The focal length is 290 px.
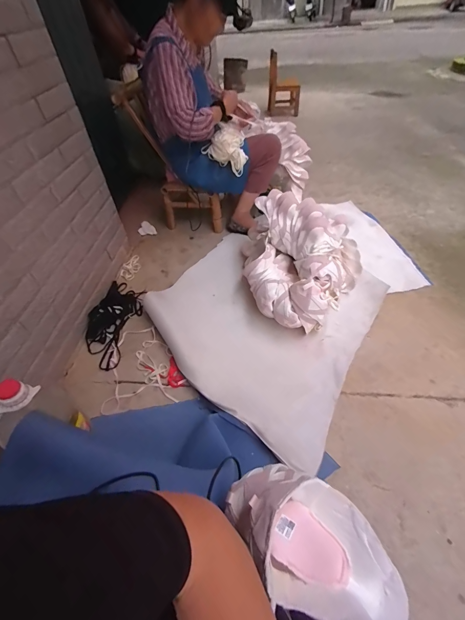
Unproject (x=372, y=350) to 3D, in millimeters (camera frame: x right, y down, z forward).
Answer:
(498, 143, 1038)

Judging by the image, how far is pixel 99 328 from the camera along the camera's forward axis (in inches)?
43.44

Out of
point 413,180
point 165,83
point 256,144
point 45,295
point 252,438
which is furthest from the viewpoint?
point 413,180

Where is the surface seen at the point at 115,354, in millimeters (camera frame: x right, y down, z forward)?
(-414, 157, 1037)

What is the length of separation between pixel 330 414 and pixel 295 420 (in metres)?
0.107

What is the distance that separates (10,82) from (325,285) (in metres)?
1.046

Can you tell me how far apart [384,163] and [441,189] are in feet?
1.642

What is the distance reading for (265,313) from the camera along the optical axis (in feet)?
3.568

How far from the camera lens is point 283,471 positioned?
523 millimetres

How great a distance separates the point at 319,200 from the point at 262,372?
120.7cm

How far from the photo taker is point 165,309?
109.0cm

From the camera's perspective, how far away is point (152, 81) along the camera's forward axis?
3.520 feet

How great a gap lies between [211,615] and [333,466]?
64.8 centimetres

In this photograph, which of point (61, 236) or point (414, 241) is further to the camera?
point (414, 241)

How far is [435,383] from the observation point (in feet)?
3.170

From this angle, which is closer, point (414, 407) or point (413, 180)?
point (414, 407)

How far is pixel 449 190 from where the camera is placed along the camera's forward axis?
184.9 centimetres

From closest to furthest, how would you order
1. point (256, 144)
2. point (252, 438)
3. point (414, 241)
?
point (252, 438)
point (256, 144)
point (414, 241)

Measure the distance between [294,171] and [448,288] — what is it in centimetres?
86.2

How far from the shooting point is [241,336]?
43.35 inches

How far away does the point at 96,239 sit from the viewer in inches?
44.51

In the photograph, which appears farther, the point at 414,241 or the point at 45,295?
the point at 414,241

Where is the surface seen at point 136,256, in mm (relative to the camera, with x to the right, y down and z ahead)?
(-462, -255, 1403)
